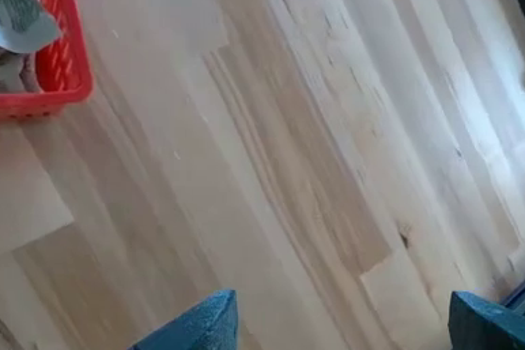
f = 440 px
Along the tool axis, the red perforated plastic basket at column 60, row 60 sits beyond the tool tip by 12 centimetres.
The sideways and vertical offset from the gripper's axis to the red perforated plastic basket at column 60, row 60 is 12 centimetres left and 6 centimetres up.
